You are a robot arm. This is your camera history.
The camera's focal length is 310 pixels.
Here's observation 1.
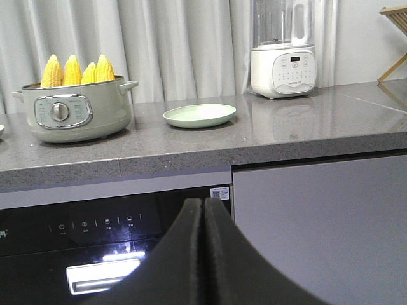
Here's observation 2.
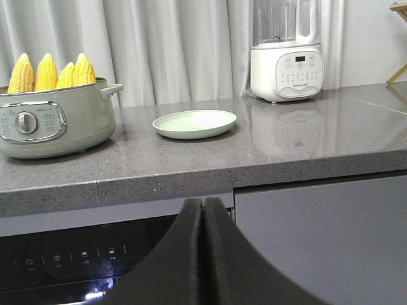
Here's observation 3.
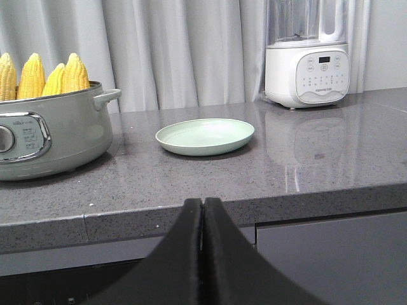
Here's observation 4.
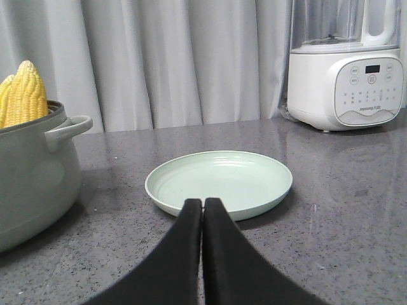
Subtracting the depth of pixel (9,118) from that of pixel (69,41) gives 34 cm.
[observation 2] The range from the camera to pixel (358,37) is 114 cm.
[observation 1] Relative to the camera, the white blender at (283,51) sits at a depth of 104 cm.
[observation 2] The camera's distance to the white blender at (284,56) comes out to 92 cm.
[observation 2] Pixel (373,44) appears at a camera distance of 116 cm.
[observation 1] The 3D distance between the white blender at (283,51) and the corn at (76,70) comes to 64 cm.
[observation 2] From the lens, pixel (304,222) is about 60 cm away.
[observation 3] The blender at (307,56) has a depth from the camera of 81 cm.
